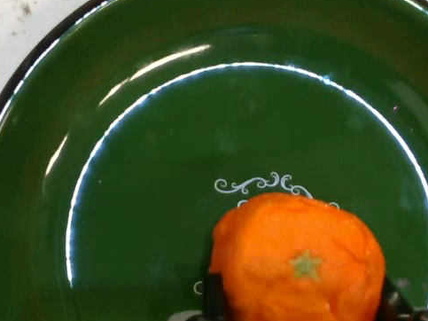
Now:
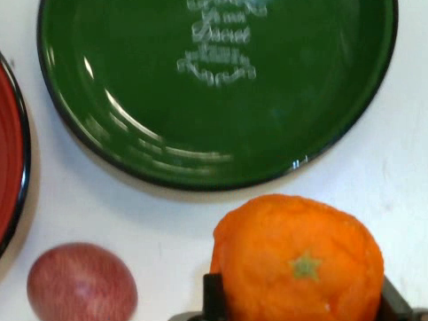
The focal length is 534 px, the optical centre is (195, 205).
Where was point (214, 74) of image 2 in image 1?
hidden
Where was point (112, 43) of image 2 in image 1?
[87, 243]
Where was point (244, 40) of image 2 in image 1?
hidden
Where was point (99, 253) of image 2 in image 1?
out of view
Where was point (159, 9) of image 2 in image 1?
[170, 191]
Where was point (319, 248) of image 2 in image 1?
moved
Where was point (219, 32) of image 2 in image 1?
hidden
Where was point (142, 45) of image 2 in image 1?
[137, 250]
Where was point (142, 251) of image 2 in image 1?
out of view
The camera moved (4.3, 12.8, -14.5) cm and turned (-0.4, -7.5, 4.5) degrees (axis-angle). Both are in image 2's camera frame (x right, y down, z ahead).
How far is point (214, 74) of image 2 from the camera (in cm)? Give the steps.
In image 1: hidden, so can't triangulate
Estimated depth ≈ 36.3 cm
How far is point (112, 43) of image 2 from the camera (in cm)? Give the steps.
In image 1: (87, 243)
Lens distortion: small
Without the rotation = (87, 243) rotated by (0.4, 7.5, -4.5) degrees = (161, 244)
Parallax in y = 244 − 43 = 201 px
Pixels from centre = 244 − 205 = 39 px
Depth = (focal length × move down − pixels from centre × move ahead) ÷ parallax = (534 × 12.8 − 39 × (-14.5)) ÷ 201 = (6835.2 − (-565.5)) ÷ 201 = 7400.7 ÷ 201 = 36.8 cm
